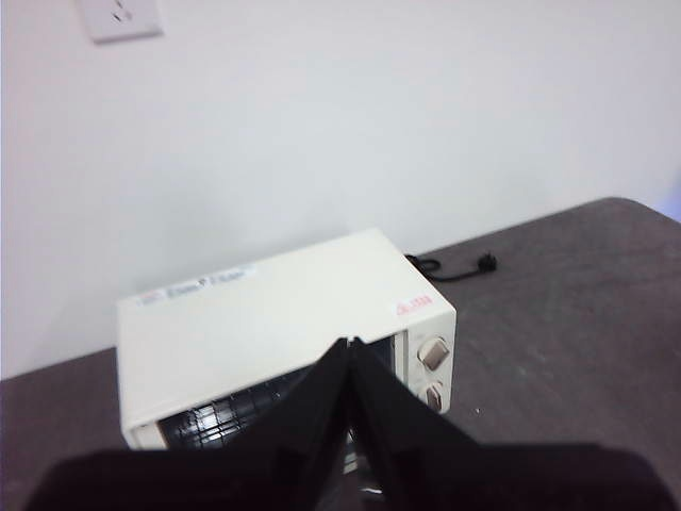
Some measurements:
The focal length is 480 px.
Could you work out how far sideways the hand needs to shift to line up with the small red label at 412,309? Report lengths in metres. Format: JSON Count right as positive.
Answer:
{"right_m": 0.071}
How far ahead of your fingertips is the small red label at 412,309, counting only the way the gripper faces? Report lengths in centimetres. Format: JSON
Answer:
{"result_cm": 38.4}
